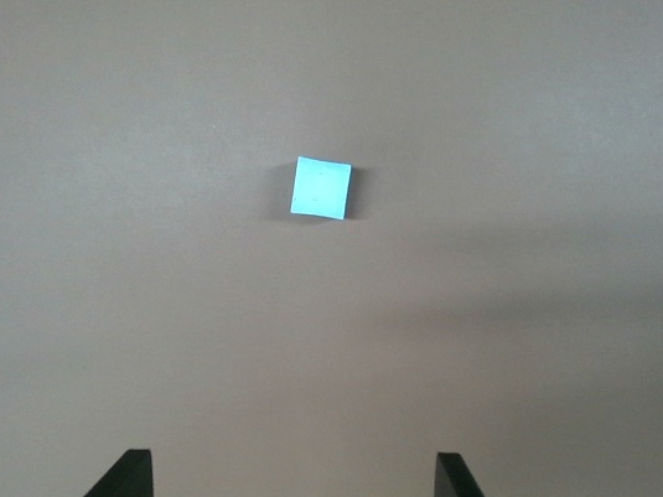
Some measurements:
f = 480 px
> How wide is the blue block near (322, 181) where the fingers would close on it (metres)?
0.06
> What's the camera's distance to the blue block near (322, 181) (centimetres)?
53
